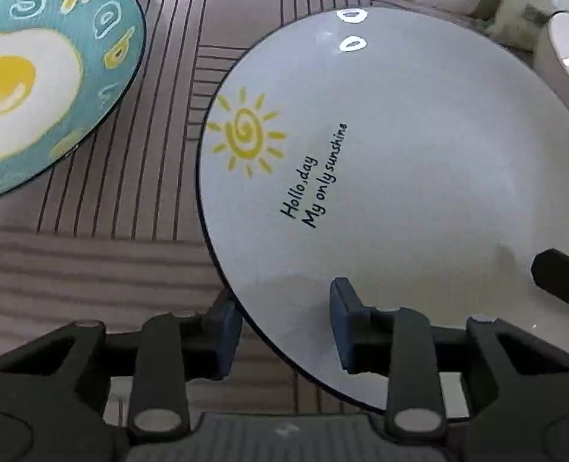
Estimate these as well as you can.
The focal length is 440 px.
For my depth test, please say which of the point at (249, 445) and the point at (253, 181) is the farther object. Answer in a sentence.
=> In terms of distance to the camera, between the point at (249, 445) and the point at (253, 181) the larger belongs to the point at (253, 181).
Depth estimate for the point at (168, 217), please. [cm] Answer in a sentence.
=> Seen from the camera, the point at (168, 217) lies at a depth of 21.7 cm.
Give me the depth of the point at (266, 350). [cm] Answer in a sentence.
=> The camera is separated from the point at (266, 350) by 19.7 cm.
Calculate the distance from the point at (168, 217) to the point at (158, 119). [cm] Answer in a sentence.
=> A straight line from the point at (168, 217) to the point at (158, 119) would be 6.2 cm long.
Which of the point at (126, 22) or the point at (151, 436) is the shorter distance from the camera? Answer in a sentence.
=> Between the point at (126, 22) and the point at (151, 436), the one closer to the camera is the point at (151, 436).
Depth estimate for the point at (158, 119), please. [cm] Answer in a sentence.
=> The camera sees the point at (158, 119) at a depth of 24.1 cm.
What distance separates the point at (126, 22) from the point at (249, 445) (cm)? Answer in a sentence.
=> The direct distance between the point at (126, 22) and the point at (249, 445) works out to 25.3 cm.
